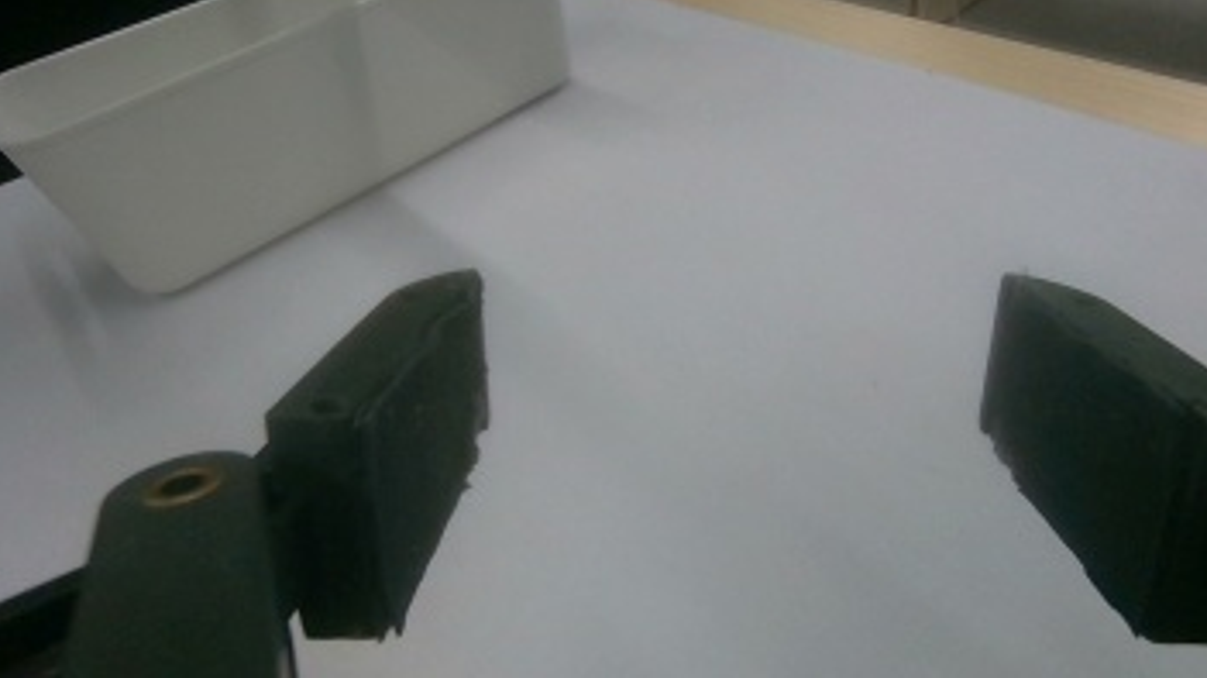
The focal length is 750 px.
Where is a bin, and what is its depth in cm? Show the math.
Position in the image: (290, 77)
Edges: (48, 196), (558, 8)
Size in the image = √((558 − 48)² + (196 − 8)²) = 544 px
Actual size ≈ 25.6 cm
Distance = focal length × actual size / size in the image = 750 × 25.6 / 544 = 35.3 cm
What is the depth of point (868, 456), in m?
0.238
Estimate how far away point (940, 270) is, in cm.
29.4
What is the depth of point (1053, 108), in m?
0.365
